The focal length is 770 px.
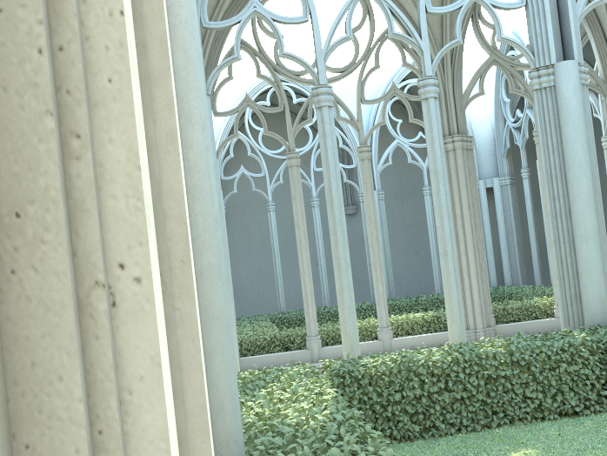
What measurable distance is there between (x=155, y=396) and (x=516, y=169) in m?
27.9

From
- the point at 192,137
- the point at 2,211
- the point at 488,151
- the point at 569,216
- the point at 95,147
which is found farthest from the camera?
the point at 488,151

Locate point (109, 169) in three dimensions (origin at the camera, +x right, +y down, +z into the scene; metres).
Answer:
(-0.11, -0.03, 0.44)

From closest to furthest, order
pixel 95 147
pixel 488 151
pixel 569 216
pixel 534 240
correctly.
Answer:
pixel 95 147 → pixel 569 216 → pixel 534 240 → pixel 488 151

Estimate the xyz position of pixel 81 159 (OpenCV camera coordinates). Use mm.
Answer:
(-121, -37, 427)

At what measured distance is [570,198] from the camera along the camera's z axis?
9099mm

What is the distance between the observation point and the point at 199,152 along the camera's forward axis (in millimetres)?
4214

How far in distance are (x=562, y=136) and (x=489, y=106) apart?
14748mm

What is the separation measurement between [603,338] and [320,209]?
18436 mm

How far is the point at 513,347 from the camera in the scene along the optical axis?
7.97 m

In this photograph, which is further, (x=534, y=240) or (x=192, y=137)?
(x=534, y=240)

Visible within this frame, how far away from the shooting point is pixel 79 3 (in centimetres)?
44

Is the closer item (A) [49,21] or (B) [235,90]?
(A) [49,21]

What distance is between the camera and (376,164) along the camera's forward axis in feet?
73.5

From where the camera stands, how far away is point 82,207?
424 mm

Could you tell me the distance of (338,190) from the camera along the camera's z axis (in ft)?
29.6

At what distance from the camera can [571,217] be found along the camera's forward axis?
9097mm

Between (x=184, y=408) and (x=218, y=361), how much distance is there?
3.35 m

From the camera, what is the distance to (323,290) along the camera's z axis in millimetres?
22046

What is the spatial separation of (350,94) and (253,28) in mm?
10218

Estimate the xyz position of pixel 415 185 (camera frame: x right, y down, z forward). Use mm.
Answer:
(3901, -1469, 26787)

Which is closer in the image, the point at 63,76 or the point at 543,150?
the point at 63,76

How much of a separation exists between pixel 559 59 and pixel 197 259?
22.5 feet
